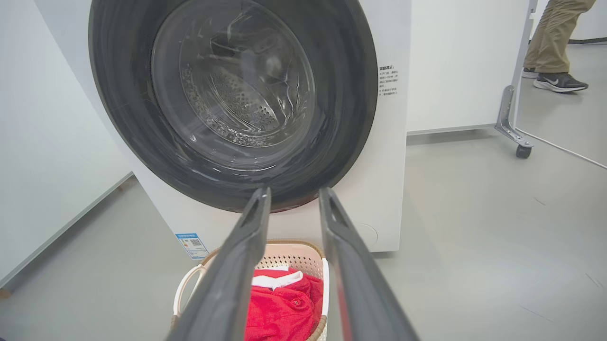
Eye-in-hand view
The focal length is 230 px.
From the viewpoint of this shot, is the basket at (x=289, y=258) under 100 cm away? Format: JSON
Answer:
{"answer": true}
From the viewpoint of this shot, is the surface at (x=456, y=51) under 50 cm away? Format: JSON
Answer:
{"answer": false}
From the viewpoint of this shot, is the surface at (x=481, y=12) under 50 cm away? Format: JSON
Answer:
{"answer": false}
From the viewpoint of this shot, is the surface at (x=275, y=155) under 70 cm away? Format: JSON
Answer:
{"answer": true}
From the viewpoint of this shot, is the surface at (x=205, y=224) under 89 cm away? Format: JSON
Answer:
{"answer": true}
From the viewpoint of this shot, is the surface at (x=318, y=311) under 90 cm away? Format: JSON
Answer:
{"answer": true}
